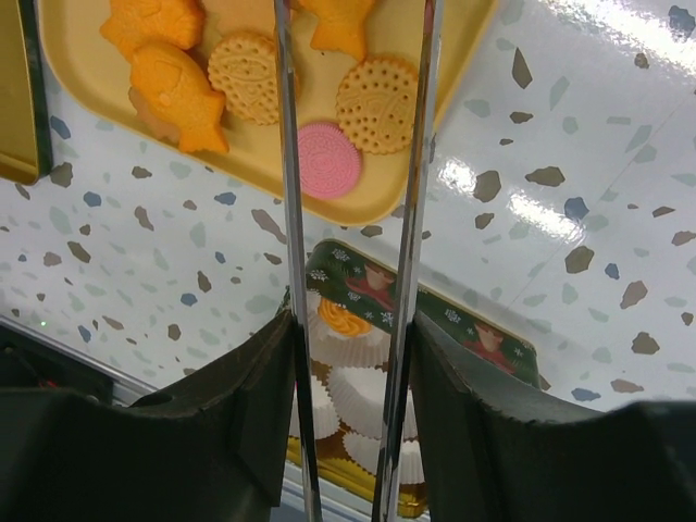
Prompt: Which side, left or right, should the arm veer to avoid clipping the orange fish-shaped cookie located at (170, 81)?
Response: right

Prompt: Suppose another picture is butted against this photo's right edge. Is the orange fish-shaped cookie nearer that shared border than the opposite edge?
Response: no

